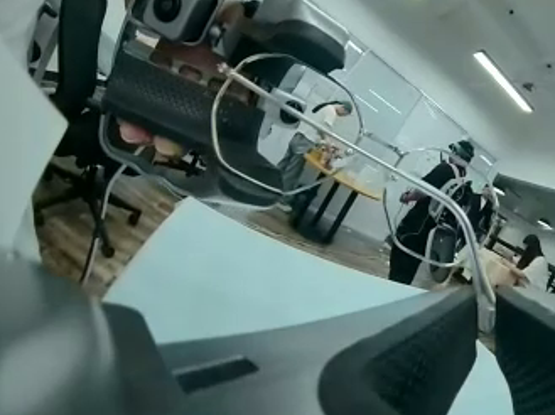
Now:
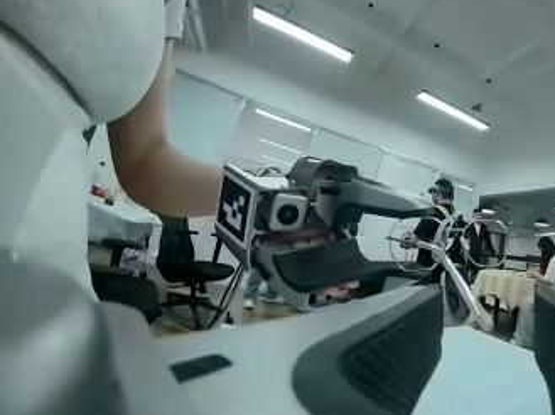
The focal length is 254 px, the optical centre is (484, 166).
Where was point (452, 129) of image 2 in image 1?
[495, 97]
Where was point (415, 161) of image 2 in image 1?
[449, 116]
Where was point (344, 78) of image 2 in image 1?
[410, 12]
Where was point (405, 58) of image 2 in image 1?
[476, 13]
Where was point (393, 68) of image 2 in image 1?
[461, 18]
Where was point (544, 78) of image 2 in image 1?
out of view
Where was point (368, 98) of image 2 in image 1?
[426, 40]
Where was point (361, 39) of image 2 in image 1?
out of view
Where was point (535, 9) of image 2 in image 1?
out of view
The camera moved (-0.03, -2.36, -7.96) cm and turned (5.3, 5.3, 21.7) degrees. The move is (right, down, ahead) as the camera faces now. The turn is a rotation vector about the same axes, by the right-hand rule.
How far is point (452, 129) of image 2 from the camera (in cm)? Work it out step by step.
Match in image 1: (495, 97)
Lens distortion: small
Corrected for the turn = (495, 97) rotated by (-5.3, -5.3, -21.7) degrees = (450, 126)
Parallax in y = 126 - 129 = -3 px, too small to triangulate
Estimated depth ~ 500.7 cm
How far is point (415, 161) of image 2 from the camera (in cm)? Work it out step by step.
Match in image 1: (449, 116)
Lens distortion: small
Corrected for the turn = (449, 116) rotated by (-5.3, -5.3, -21.7) degrees = (414, 160)
Parallax in x = 414 - 415 = -1 px, too small to triangulate
Estimated depth ~ 453.7 cm
